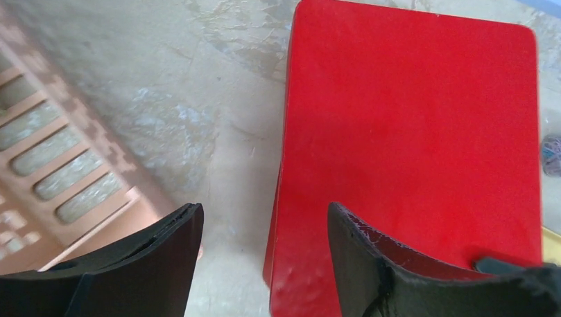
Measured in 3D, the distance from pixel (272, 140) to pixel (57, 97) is 16.7 cm.
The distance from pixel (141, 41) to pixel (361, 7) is 18.4 cm.
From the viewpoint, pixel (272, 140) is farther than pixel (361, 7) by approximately 4.7 cm.
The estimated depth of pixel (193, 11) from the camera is 26.3 cm.
